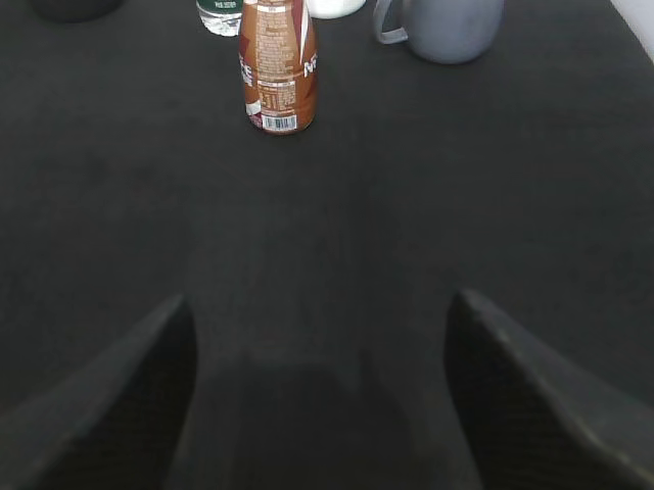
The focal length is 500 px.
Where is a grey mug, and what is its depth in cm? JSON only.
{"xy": [441, 26], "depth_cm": 38.8}
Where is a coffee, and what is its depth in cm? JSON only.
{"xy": [277, 66], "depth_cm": 31.4}
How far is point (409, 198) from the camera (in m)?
0.315
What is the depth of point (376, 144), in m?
0.345
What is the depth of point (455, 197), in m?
0.315
